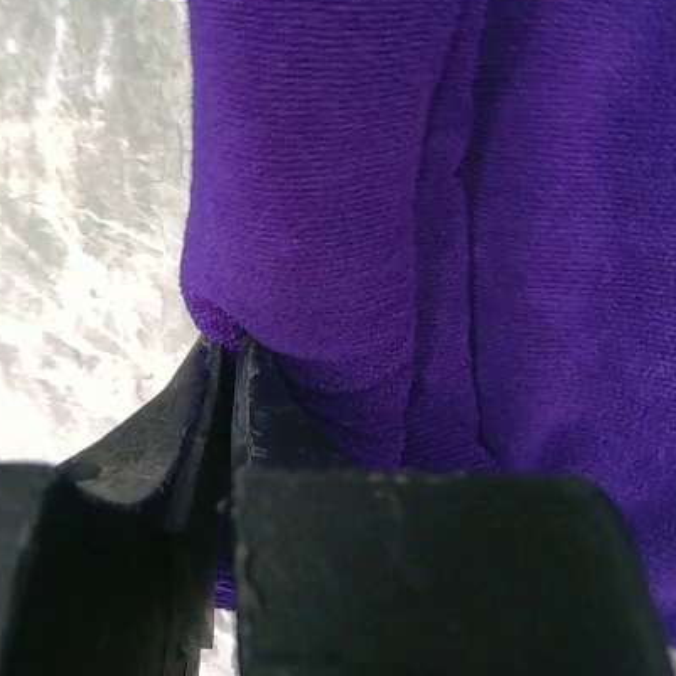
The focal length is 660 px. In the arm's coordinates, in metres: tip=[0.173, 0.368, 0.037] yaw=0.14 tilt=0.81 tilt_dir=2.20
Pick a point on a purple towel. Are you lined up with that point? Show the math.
Purple towel: pixel (489, 166)
Going straight down, the gripper lands at: (289, 319)
Offset right in the image ≈ 0.050 m
Offset up in the image ≈ 0.041 m
Image right, in the arm's axes = (cos(yaw), sin(yaw)) = (cos(0.14), sin(0.14)) = (0.990, 0.140)
Image up, in the arm's axes = (-sin(yaw), cos(yaw)) = (-0.140, 0.990)
Move = offset right × image right + offset up × image up = 0.050 × (0.990, 0.140) + 0.041 × (-0.140, 0.990) = (0.044, 0.048) m
Goal = tip + move = (0.173, 0.368) + (0.044, 0.048) = (0.217, 0.416) m
Distance to move = √(0.044² + 0.048²) = 0.065 m
Lined up (within 0.02 m)? 0.065 ≥ 0.02, so no
